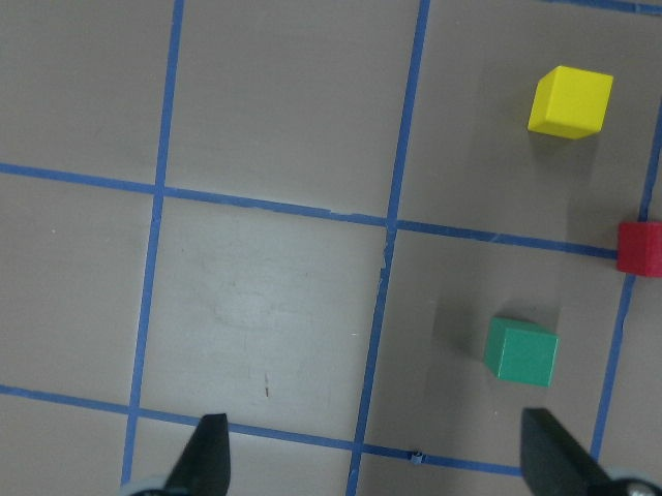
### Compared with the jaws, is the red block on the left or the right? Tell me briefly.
Right, judging by the image.

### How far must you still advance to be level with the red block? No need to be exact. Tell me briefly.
29 centimetres along the approach axis.

